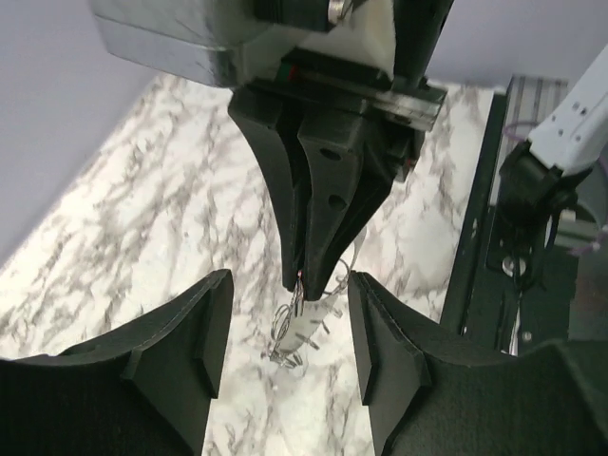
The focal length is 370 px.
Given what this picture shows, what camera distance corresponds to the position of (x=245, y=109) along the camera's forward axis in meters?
0.130

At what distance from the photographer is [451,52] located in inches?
27.42

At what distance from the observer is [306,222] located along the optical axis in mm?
178

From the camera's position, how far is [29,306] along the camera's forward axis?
596mm

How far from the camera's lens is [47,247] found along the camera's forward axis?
0.651m

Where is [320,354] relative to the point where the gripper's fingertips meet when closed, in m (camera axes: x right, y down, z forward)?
(0.025, 0.145, 0.351)

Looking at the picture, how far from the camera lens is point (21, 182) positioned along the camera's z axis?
643 mm

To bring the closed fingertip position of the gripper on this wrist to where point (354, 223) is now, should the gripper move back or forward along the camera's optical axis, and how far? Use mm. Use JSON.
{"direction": "forward", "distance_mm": 46}

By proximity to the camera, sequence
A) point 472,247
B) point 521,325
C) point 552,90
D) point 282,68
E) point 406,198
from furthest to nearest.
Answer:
point 552,90 > point 406,198 > point 472,247 > point 521,325 > point 282,68

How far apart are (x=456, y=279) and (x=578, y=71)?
458mm

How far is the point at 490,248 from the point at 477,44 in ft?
1.273

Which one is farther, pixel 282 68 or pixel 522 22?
pixel 522 22

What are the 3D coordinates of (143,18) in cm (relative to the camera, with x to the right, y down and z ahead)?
(-3.5, -4.5, 7.8)

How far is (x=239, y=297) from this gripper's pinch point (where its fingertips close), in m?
0.425

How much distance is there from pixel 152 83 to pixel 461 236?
0.733m

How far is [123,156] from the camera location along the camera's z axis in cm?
73.7

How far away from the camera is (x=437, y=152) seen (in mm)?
639

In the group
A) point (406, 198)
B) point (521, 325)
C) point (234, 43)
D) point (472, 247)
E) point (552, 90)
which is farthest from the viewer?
point (552, 90)

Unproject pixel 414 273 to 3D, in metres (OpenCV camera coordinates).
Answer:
(0.156, 0.059, 0.539)

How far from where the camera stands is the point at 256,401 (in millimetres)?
482

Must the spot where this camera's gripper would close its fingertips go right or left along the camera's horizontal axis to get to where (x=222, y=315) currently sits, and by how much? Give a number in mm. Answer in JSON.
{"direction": "left", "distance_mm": 23}

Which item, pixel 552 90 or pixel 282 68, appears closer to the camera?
pixel 282 68

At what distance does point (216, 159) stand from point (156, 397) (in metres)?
0.662

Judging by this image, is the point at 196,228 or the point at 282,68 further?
the point at 196,228

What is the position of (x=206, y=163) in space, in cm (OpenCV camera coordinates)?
(-18.8, -12.9, 69.6)

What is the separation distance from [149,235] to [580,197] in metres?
0.693

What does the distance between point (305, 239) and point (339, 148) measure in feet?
0.239
